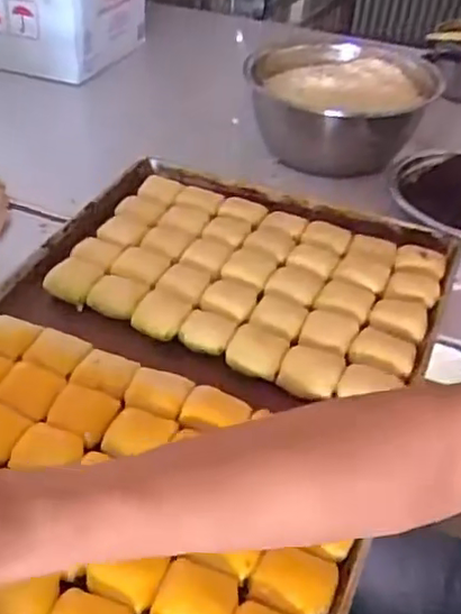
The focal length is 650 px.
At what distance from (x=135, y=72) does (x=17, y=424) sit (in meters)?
0.857

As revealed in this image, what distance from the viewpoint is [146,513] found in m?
0.275

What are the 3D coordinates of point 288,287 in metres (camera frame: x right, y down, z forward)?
(0.055, -0.018, 0.655)

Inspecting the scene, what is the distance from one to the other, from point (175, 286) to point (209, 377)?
4.41 inches

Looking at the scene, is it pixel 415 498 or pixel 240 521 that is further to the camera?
pixel 415 498

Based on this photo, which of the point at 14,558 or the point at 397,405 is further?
the point at 397,405

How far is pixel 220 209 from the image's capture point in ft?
2.499

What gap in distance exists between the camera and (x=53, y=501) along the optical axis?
0.855 feet

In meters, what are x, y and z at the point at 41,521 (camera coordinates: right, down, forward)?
(-0.076, 0.086, 0.252)

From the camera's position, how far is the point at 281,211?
76.5cm

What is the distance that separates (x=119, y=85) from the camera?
1173 mm

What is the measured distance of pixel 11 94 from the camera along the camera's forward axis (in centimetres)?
111.2

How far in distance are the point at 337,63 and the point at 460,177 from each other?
0.813 feet

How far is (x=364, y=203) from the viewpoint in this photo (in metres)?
0.878

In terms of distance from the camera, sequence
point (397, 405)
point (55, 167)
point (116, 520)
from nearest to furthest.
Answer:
point (116, 520), point (397, 405), point (55, 167)

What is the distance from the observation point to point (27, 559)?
0.246m

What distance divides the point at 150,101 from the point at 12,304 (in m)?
0.750

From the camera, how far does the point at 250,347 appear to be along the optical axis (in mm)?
592

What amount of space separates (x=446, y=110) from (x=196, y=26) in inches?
21.73

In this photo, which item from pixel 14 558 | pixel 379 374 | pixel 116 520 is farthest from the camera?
pixel 379 374

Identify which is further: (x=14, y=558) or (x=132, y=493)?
(x=132, y=493)

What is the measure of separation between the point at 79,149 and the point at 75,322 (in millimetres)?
738

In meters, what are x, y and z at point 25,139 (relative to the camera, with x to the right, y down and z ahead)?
(-0.384, -0.311, 1.205)
